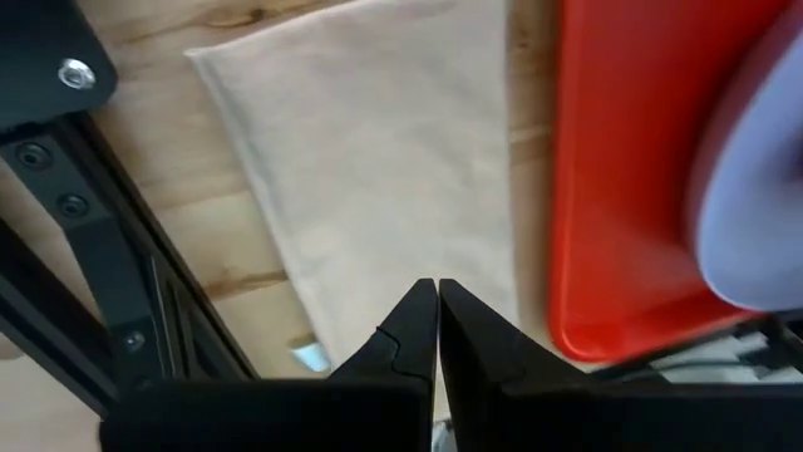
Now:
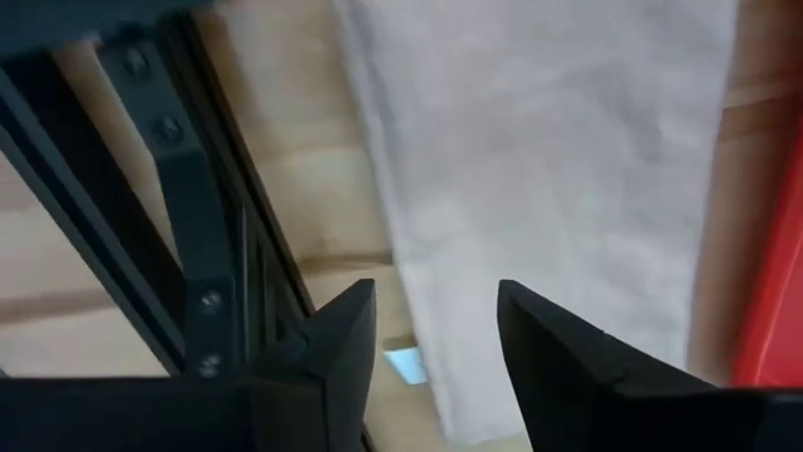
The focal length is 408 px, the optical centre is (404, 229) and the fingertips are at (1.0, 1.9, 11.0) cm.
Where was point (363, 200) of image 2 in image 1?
[255, 234]
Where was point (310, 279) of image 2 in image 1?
[218, 302]
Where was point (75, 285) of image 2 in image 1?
out of view
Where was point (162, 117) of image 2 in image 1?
[67, 195]
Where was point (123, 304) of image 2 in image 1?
[42, 360]
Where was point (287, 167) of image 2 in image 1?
[185, 214]
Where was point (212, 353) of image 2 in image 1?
[144, 380]
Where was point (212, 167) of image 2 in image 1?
[120, 229]
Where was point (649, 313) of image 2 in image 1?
[487, 287]
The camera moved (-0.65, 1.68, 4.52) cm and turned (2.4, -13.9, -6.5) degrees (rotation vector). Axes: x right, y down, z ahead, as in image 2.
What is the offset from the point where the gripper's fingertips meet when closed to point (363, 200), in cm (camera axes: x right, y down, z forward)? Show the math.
Same point in image 1: (255, 234)
Lens distortion: small
With the camera's turn undone = (255, 234) rotated by (-2.4, 13.9, 6.5) degrees = (359, 240)
Disparity in y = 240 − 200 = 40 px
Pixels from centre = 240 − 229 = 11 px
Depth = (focal length × move down − pixels from centre × move ahead) / disparity = (408 × 1.68 − 11 × 4.52) / 40 = (685.44 − 49.72) / 40 = 635.72 / 40 = 15.9 cm
Right of the camera = (x − centre x) × depth / focal length = (363 − 404) × 15.9 / 408 = -1.6 cm
Down from the camera = (y − centre y) × depth / focal length = (200 − 229) × 15.9 / 408 = -1.1 cm
From the fingertips = (right, down, depth) − fingertips = (-1.6, -1.1, 15.9) − (1.0, 1.9, 11.0) = (-2.6, -3.0, 4.9) cm
Between the fingers? no
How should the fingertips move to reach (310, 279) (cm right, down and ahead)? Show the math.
Same point in image 1: (218, 302)
Lens distortion: small
With the camera's turn undone = (218, 302) rotated by (-2.4, 13.9, 6.5) degrees = (319, 299)
Disparity in y = 299 − 279 = 20 px
Pixels from centre = 299 − 229 = 70 px
Depth = (focal length × move down − pixels from centre × move ahead) / disparity = (408 × 1.68 − 70 × 4.52) / 20 = (685.44 − 316.4) / 20 = 369.04 / 20 = 18.5 cm
Right of the camera = (x − centre x) × depth / focal length = (310 − 404) × 18.5 / 408 = -4.3 cm
Down from the camera = (y − centre y) × depth / focal length = (279 − 229) × 18.5 / 408 = 2.3 cm
From the fingertips = (right, down, depth) − fingertips = (-4.3, 2.3, 18.5) − (1.0, 1.9, 11.0) = (-5.3, 0.4, 7.5) cm
Between the fingers? no
